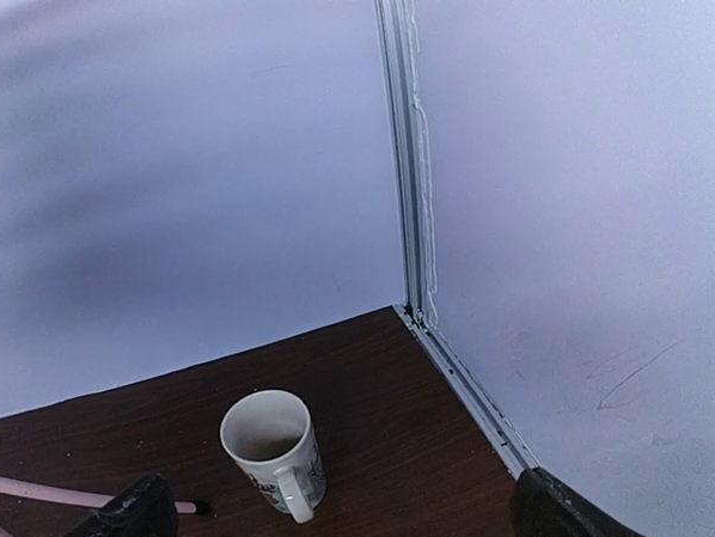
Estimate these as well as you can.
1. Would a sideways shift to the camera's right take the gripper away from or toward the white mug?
Away from
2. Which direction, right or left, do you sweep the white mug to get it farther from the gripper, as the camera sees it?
Left
